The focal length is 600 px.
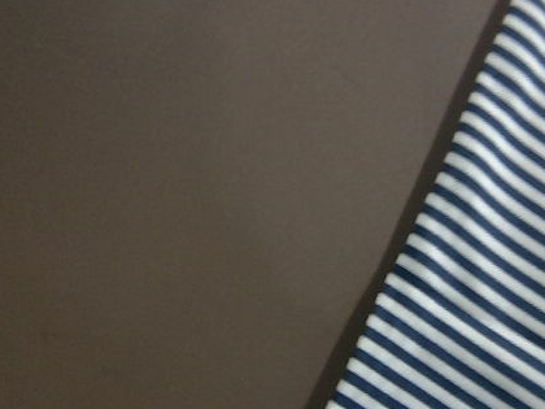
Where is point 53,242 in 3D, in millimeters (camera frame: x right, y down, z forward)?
(-63, 11, 175)

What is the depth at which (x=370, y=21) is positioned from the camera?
179mm

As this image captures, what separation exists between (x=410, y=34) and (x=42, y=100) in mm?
110

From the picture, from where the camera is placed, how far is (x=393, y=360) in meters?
0.170

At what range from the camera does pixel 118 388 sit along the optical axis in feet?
0.557

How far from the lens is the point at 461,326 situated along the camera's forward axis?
17.2 cm

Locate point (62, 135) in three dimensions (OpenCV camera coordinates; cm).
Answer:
(-6.1, -2.0, 17.8)

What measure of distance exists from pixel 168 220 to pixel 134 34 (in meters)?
0.056

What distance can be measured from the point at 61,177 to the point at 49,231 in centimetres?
1.6

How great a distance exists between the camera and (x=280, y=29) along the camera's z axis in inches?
7.08

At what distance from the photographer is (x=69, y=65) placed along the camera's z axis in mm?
181

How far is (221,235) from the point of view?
0.570 feet

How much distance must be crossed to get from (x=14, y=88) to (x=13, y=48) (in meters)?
0.012

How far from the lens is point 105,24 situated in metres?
0.182

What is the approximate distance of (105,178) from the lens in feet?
0.579

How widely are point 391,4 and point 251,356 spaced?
0.110 meters

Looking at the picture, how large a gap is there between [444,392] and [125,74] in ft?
0.428

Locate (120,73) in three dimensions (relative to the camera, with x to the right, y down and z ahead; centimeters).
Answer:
(-4.5, -3.8, 18.0)
